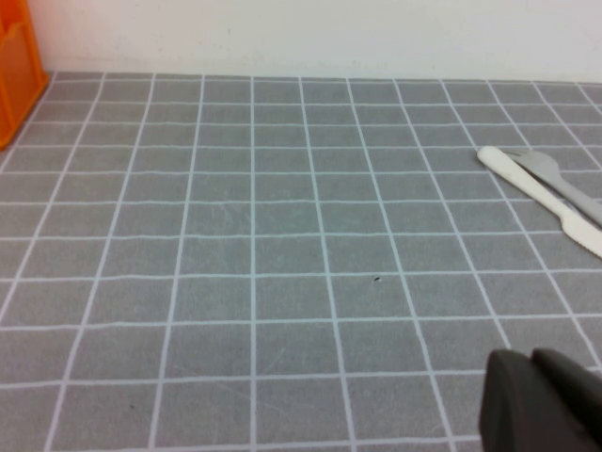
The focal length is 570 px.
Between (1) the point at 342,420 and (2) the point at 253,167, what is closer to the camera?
(1) the point at 342,420

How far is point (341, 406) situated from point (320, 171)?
0.779 ft

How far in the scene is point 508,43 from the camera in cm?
64.3

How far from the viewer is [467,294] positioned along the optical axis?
0.408 m

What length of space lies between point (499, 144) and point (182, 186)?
31.2cm

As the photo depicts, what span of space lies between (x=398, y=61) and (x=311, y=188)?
24.5 centimetres

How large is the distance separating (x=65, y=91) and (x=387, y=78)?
0.349 meters

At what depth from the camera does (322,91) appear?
2.049ft

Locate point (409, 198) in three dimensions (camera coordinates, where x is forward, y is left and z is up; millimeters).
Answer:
(489, -95, 34)

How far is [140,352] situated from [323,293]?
0.128 metres

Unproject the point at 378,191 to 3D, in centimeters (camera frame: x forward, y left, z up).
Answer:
(49.4, -6.9, 4.0)

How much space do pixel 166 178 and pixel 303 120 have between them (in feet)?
0.533

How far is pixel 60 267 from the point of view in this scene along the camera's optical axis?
15.83 inches

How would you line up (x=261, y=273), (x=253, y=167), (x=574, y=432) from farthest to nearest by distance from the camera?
(x=253, y=167), (x=261, y=273), (x=574, y=432)

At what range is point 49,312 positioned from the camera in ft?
1.219

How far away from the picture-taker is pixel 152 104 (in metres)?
0.582

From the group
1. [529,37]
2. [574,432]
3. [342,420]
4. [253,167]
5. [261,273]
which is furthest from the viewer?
[529,37]

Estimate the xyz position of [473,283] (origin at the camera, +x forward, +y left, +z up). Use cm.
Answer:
(41.7, -12.7, -3.3)

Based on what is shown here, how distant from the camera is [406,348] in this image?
368mm

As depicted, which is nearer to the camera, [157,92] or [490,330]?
[490,330]

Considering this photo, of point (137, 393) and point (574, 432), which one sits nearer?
point (574, 432)

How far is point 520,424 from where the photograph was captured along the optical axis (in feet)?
0.282

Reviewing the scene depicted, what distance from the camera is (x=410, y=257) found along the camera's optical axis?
1.423 ft
